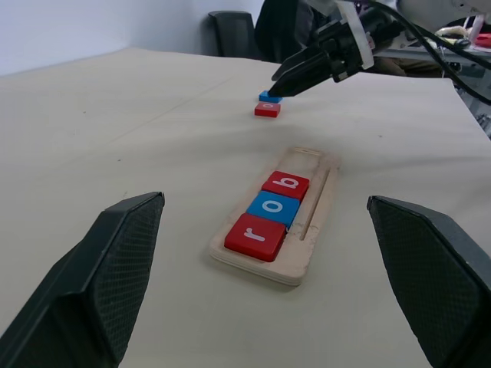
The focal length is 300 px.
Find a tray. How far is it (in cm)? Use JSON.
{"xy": [294, 257], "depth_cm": 16.8}
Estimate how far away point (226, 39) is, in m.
1.230
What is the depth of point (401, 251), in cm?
8.2
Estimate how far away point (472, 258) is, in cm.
6.2
